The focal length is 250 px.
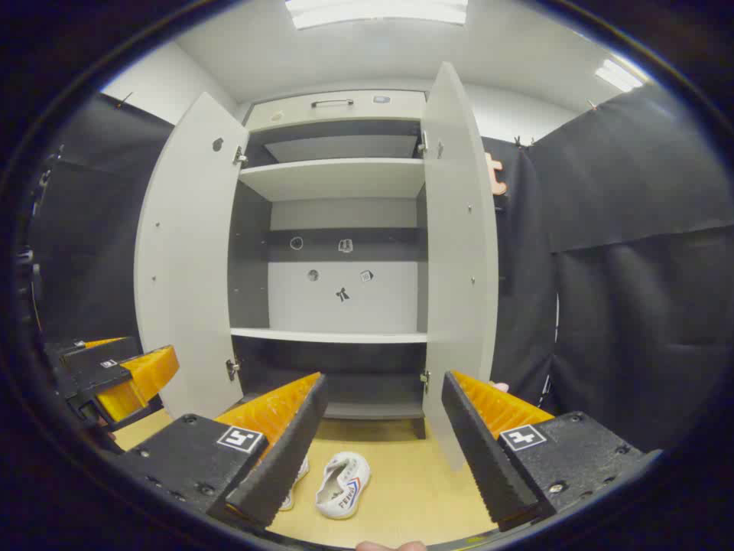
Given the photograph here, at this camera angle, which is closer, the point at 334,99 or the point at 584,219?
the point at 334,99

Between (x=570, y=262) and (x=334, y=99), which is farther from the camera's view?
(x=570, y=262)

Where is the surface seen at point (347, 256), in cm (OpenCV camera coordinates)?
(-6.1, -6.6, 76.2)

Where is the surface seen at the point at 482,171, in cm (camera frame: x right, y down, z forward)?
(12.9, -13.5, 23.3)

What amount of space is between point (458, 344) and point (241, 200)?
62.8 centimetres

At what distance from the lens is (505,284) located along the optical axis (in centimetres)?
99.7

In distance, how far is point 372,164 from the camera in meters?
0.54

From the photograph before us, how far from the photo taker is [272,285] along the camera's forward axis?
0.77 metres

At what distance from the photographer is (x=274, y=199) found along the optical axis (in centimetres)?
73.9

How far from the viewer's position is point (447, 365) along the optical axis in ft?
1.09

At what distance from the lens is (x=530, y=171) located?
1038 millimetres

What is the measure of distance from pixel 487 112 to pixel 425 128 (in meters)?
1.20

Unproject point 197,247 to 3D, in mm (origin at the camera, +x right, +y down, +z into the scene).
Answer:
(-338, -65, 401)

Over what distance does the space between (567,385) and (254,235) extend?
1.51 meters

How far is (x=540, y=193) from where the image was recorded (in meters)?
1.01

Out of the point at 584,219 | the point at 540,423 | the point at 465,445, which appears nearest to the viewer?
the point at 540,423

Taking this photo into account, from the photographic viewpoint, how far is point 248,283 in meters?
0.62

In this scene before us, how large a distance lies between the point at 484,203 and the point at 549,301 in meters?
1.08

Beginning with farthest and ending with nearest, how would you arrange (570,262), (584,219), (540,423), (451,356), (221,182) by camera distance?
(570,262) > (584,219) > (221,182) > (451,356) > (540,423)

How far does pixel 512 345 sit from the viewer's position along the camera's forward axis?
0.97 meters

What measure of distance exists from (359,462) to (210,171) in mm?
793

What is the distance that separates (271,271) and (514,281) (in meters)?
1.03
